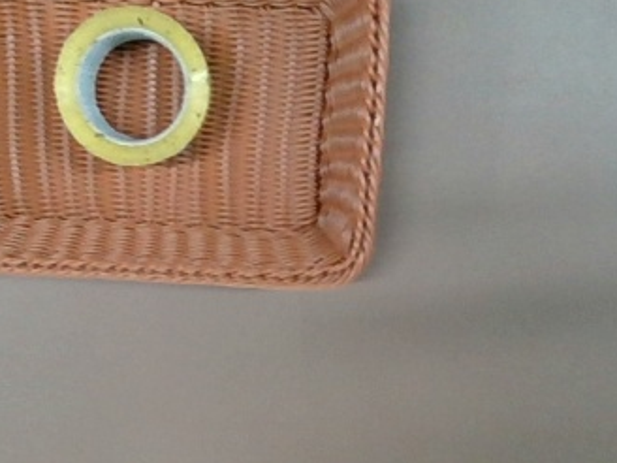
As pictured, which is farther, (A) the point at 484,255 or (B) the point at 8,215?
(A) the point at 484,255

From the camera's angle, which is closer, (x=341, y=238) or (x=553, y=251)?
(x=341, y=238)

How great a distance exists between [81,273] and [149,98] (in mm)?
150

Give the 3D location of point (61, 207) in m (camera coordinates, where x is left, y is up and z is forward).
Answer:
(0.202, 0.019, 0.582)

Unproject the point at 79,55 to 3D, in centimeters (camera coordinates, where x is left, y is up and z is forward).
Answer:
(16.3, 12.5, 51.7)

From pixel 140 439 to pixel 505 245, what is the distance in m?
0.355

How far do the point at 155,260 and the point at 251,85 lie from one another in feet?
0.518

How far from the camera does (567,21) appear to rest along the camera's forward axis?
0.607m

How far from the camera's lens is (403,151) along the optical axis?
1.996 feet

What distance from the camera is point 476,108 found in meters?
0.609

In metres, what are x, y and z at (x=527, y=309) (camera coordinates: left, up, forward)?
(-0.185, -0.068, 0.635)

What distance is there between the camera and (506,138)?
24.19 inches

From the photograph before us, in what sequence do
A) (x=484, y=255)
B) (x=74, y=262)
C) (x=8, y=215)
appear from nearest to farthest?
(x=74, y=262), (x=8, y=215), (x=484, y=255)

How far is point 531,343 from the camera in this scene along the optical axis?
639 mm

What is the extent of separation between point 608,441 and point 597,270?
0.157m

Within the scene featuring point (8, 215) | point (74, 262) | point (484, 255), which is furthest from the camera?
point (484, 255)

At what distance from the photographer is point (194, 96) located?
0.529 metres

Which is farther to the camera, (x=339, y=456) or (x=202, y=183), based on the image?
(x=339, y=456)

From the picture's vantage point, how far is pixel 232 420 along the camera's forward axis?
62.5 cm

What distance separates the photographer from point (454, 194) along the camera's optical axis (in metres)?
0.616

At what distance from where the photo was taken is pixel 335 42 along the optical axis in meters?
0.580

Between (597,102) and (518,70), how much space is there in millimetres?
70

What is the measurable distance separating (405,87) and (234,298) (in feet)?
0.722
